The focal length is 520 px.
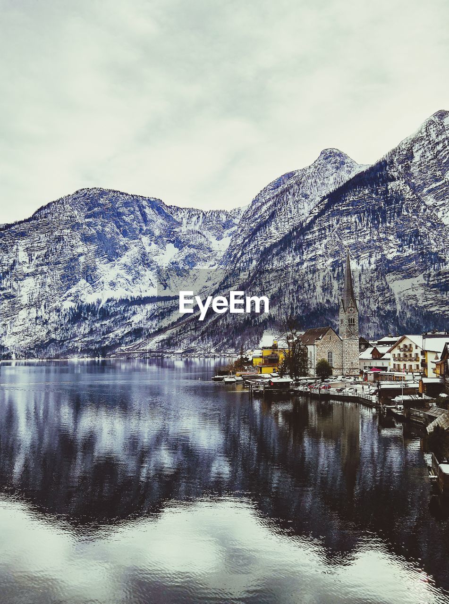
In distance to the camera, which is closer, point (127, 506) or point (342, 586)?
point (342, 586)

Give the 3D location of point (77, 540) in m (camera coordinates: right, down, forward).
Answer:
(-8.60, 13.90, 30.39)

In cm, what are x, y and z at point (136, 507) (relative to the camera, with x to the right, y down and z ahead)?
(-605, 1419, 3584)

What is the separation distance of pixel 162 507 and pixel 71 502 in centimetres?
685

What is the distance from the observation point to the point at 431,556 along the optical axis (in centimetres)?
2755

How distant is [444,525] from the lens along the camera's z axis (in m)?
31.7

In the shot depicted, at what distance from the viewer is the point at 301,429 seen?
225 feet

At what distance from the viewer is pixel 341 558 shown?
27.6m

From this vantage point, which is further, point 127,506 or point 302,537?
point 127,506

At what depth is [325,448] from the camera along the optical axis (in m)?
55.8

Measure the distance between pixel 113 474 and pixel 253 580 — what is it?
21.9 m

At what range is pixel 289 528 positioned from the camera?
1256 inches

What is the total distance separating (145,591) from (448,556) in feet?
51.8

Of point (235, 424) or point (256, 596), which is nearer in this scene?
point (256, 596)

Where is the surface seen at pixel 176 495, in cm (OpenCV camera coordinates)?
(-359, 1440, 3878)

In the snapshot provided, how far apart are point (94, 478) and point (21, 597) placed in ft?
62.6

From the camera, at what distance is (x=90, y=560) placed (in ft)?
91.5

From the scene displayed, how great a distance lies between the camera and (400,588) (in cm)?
2442

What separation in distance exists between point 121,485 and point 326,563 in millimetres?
19239

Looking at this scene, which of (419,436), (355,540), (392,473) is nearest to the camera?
(355,540)

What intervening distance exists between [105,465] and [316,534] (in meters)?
24.1

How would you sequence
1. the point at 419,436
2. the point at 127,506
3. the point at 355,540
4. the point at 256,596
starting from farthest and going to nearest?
the point at 419,436, the point at 127,506, the point at 355,540, the point at 256,596

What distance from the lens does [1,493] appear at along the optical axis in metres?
39.8
